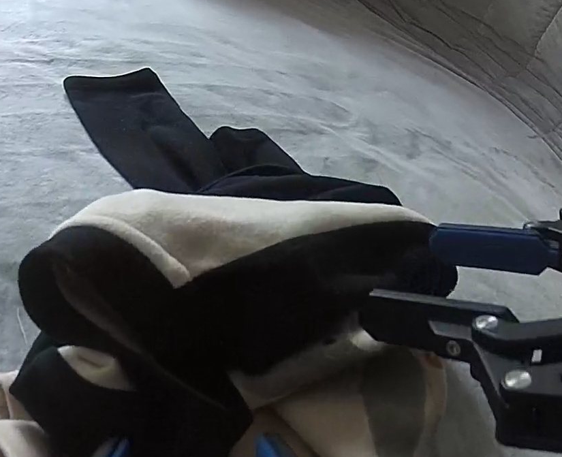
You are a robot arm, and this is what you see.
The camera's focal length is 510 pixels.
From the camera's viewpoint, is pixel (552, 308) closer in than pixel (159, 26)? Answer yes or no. Yes
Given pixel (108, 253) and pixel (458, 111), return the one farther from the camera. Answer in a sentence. In terms of distance to the camera, between pixel (108, 253) and pixel (458, 111) the larger belongs to pixel (458, 111).
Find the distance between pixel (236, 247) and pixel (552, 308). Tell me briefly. The estimated distance from pixel (552, 308) to pixel (236, 247) is 357 mm.
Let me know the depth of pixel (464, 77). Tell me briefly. Along the camera's viewing axis, pixel (464, 77) is 843 mm out.
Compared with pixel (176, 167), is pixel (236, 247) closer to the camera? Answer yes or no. Yes
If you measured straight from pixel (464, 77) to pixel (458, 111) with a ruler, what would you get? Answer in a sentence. A straight line from pixel (464, 77) to pixel (458, 111) would be 175 mm long.
